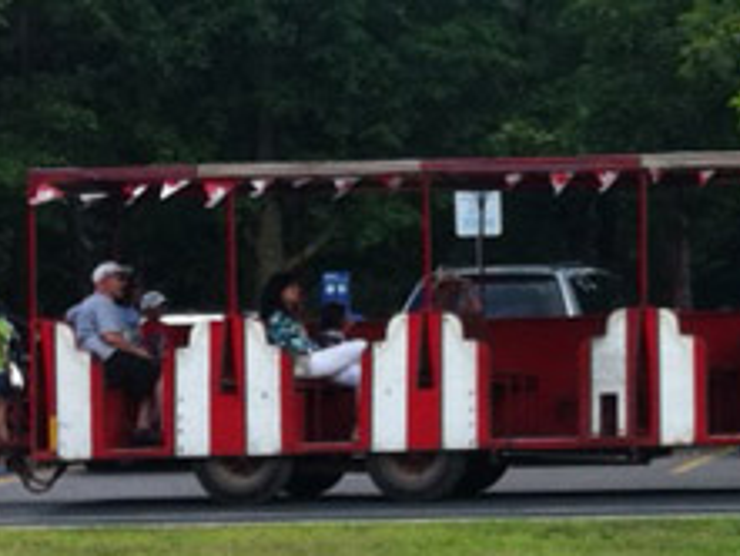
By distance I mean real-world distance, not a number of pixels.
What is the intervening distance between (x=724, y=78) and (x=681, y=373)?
20851 millimetres

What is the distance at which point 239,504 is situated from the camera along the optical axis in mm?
23863

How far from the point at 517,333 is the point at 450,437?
155 cm

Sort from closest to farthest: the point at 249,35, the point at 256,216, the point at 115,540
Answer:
1. the point at 115,540
2. the point at 256,216
3. the point at 249,35

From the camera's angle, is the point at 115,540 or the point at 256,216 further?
the point at 256,216

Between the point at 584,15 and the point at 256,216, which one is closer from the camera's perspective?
the point at 256,216

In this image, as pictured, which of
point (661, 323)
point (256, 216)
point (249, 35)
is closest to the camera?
point (661, 323)

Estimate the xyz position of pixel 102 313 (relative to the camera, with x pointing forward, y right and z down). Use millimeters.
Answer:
(24155, -1553, 204)

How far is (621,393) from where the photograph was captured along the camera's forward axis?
927 inches

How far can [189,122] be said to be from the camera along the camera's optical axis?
50.7m

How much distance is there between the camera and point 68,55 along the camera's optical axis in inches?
2043

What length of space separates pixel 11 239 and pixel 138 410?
28546mm

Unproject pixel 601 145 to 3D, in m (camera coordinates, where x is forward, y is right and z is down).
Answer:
(47.21, 2.64, -1.52)

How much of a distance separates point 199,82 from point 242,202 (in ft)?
80.9

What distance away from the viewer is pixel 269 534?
19379mm

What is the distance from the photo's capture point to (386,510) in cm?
2244

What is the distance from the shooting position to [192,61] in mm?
49335

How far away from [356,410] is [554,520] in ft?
12.6

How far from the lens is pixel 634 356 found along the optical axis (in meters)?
23.5

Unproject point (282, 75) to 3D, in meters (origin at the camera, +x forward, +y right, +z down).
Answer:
(50.39, -1.06, -2.46)

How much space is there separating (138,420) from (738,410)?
353 cm

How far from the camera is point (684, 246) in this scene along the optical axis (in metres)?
34.0

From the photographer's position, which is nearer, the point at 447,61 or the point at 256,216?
the point at 256,216
